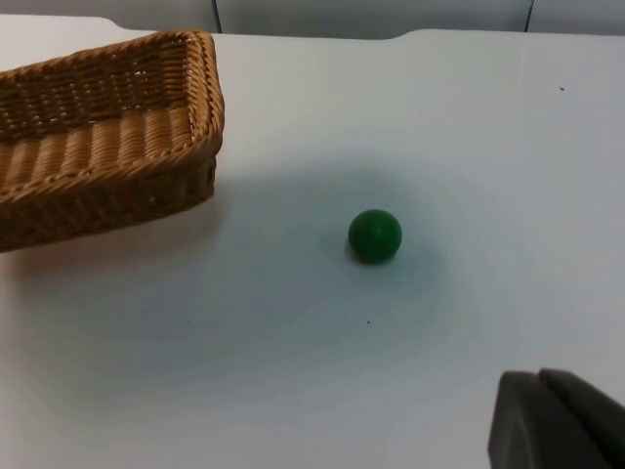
- the ball physical width: 4 centimetres.
- the basket depth from viewpoint: 56 centimetres.
- the ball depth estimate: 48 centimetres.
